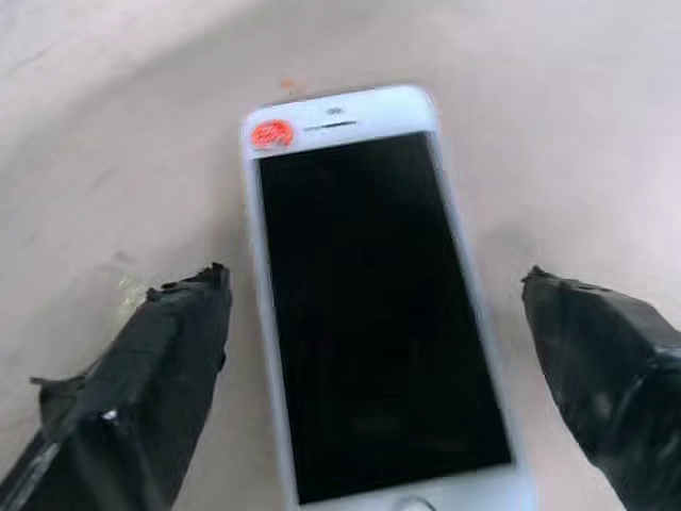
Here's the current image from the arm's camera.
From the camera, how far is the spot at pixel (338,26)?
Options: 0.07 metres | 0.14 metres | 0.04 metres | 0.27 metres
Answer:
0.14 metres
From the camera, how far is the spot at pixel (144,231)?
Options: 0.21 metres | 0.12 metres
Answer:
0.12 metres
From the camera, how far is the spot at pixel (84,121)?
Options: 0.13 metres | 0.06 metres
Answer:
0.13 metres
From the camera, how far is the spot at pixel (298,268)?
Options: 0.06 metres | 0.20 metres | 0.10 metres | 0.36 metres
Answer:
0.10 metres
